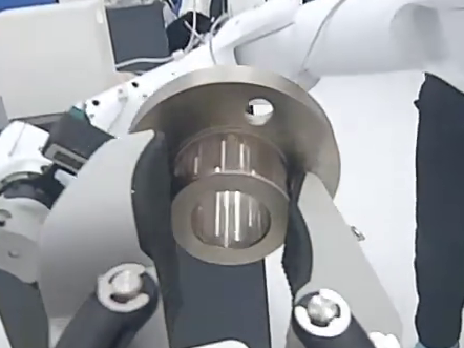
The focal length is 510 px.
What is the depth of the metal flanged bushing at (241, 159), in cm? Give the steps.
Real size: about 4.0 cm
Edge pixels: (174, 185), (331, 125)
Size in the image = sqrt((331 - 174)^2 + (185 - 125)^2) = 168 px
Distance = focal length * real size / size in the image = 510 * 4.0 / 168 = 12.1 cm
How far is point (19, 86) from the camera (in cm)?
119.4
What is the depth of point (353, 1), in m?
0.48
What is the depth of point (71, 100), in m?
1.22
